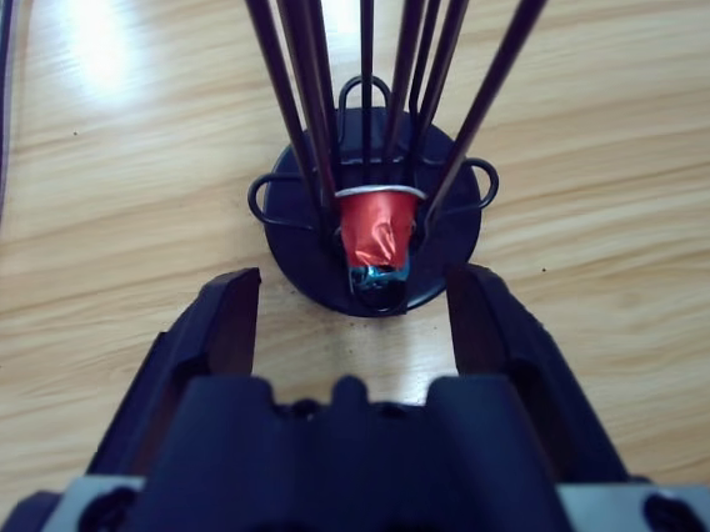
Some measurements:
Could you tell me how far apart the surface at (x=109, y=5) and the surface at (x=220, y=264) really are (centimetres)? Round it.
18
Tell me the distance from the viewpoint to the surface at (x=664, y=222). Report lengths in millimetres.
197
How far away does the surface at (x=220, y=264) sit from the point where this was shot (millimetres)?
193
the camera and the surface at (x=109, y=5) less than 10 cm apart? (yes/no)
No
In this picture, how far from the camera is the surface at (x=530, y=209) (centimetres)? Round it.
20
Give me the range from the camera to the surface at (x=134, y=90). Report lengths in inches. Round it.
8
